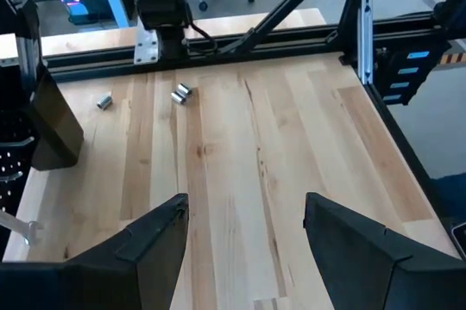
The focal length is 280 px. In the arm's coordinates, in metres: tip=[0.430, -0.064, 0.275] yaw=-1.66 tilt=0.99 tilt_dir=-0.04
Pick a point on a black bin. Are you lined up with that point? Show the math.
Black bin: at (55, 120)
Spot straight below the gripper: below the picture
Gap right in the picture ≈ -0.253 m
Gap up in the picture ≈ 0.215 m
Picture right, in the arm's axes = (cos(yaw), sin(yaw)) = (cos(-1.66), sin(-1.66)) = (-0.089, -0.996)
Picture up, in the arm's axes = (-sin(yaw), cos(yaw)) = (0.996, -0.089)
Move = gap right × picture right + gap up × picture up = -0.253 × (-0.089, -0.996) + 0.215 × (0.996, -0.089) = (0.237, 0.233) m
Target = tip + move = (0.430, -0.064) + (0.237, 0.233) = (0.667, 0.169) m
Length of the move = √(0.237² + 0.233²) = 0.332 m
Lined up (within 0.02 m)? 0.332 ≥ 0.02, so no
